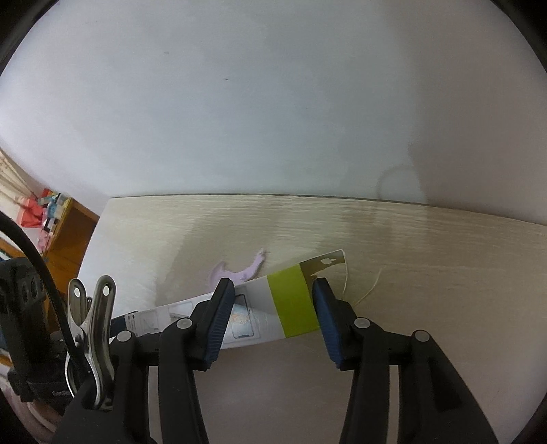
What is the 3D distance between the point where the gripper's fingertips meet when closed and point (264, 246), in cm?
11.4

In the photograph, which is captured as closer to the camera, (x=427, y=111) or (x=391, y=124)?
(x=427, y=111)

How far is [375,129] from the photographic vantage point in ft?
0.480

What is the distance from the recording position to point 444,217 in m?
0.182

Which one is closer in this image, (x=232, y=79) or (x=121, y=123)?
(x=232, y=79)

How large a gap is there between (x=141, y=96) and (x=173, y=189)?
0.623ft

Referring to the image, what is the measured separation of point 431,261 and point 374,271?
65 mm

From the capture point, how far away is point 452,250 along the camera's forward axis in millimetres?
165

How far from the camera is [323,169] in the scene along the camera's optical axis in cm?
21.2

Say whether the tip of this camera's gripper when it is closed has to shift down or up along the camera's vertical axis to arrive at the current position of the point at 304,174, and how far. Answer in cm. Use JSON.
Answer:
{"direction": "up", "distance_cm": 9.6}

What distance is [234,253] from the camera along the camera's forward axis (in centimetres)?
24.6

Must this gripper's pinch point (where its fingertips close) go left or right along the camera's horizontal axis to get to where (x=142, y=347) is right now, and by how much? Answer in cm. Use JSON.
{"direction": "left", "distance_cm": 5.3}

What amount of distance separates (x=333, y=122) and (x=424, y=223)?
14.6 centimetres

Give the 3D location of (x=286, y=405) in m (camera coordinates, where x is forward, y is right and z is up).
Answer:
(0.151, 0.012, -0.170)

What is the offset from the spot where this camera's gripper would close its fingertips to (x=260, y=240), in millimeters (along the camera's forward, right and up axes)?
(117, -17, 23)

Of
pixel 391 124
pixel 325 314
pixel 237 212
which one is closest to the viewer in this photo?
pixel 325 314

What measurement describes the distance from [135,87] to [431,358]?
0.298 m

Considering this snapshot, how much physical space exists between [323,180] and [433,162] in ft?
0.395

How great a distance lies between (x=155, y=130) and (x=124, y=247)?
0.235 meters

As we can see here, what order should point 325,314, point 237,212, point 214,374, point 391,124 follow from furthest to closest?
point 237,212 → point 214,374 → point 391,124 → point 325,314

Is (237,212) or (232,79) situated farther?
(237,212)

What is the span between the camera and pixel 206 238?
0.266 m

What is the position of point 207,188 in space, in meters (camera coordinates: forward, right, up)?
(0.304, -0.101, 0.060)

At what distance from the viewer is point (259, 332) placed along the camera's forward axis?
0.388ft

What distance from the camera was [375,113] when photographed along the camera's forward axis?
13.2cm

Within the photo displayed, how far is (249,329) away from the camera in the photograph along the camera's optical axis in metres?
0.120

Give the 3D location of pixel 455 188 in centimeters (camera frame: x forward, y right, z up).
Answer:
(15.9, 18.9, 4.1)
